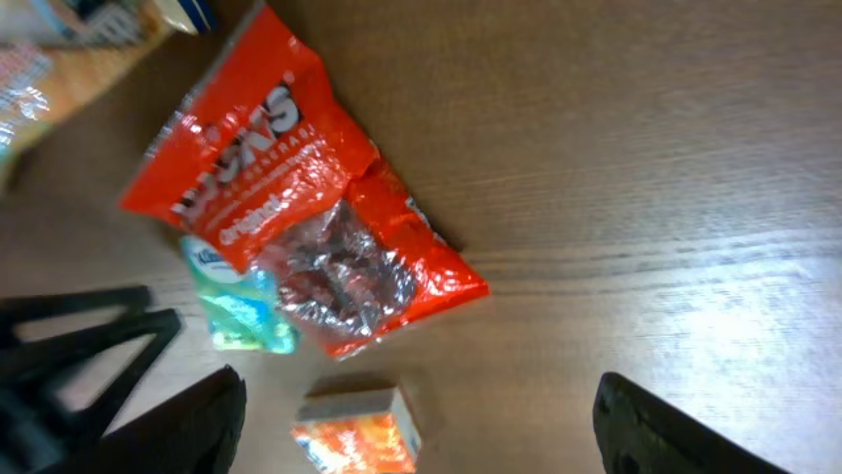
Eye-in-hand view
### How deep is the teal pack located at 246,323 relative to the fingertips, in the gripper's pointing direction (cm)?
about 13.2 centimeters

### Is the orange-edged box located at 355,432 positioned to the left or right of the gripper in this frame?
left

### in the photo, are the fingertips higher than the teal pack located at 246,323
no

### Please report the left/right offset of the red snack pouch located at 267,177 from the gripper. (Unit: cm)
6.3 centimeters left

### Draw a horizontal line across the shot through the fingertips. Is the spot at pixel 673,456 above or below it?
below

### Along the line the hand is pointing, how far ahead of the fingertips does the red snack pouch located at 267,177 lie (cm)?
about 10.0 centimeters

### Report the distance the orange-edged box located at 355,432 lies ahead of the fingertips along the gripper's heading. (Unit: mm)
about 120 millimeters

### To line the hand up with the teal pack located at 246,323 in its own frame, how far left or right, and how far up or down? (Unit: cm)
10.0 centimeters left, 7.8 centimeters down

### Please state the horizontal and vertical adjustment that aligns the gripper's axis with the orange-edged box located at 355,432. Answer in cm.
3.9 centimeters left, 15.3 centimeters down

